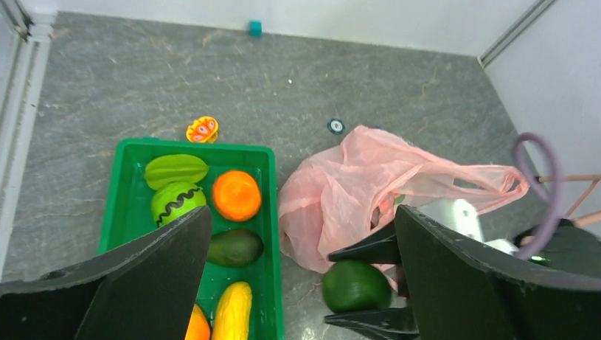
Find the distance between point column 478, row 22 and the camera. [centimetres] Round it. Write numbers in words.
Eighty-six centimetres.
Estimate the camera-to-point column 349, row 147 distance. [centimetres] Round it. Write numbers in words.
Sixty centimetres.
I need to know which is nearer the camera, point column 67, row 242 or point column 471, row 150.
Point column 67, row 242.
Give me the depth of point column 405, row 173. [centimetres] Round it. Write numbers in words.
Fifty-one centimetres.
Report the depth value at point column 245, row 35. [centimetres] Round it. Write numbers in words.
Seventy-five centimetres.
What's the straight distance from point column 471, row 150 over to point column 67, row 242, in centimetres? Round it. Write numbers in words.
Eighty-four centimetres.
